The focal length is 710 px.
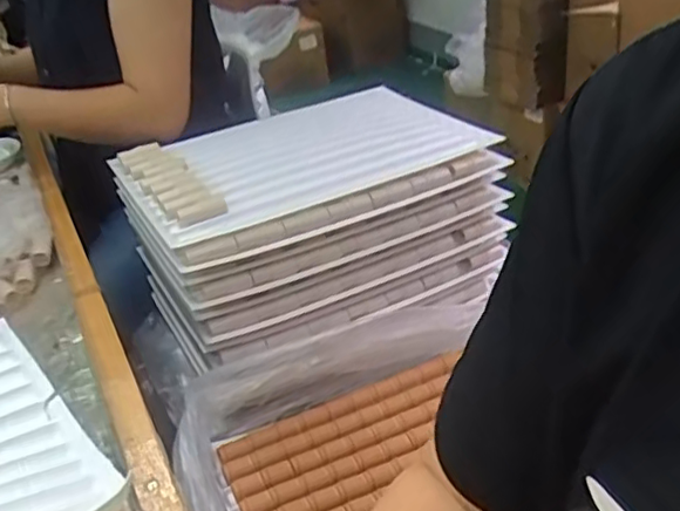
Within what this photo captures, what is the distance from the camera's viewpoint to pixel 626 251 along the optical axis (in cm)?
23.5

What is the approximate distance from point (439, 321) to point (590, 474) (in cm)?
69.0

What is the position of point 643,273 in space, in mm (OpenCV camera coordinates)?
(100, 6, 233)

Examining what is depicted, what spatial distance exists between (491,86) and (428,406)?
168.4 cm

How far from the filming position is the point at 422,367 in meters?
0.920

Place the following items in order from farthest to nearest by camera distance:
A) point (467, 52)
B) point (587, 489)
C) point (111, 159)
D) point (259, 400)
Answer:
point (467, 52)
point (111, 159)
point (259, 400)
point (587, 489)

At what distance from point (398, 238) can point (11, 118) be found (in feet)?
1.913

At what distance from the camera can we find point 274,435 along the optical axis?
33.16 inches

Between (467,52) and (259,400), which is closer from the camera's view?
(259,400)

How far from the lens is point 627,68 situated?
0.824 ft

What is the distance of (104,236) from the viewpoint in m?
1.119

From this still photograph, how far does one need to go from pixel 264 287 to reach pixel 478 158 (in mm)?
326

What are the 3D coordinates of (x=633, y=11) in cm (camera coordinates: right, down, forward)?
(61.8, -51.4, 148.7)

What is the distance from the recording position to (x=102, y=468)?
1.514 ft

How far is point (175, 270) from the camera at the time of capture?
0.775 meters

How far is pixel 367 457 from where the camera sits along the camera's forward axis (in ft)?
2.616

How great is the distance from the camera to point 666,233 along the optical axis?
22.7cm

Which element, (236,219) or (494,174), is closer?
(236,219)

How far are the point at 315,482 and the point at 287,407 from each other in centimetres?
13.3

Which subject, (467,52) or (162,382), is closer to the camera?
(162,382)

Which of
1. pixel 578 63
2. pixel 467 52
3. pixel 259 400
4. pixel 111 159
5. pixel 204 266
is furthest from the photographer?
pixel 467 52

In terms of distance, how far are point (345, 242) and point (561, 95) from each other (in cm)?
153.5

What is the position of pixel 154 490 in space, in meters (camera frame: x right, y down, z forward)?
(-0.131, 0.166, 0.498)
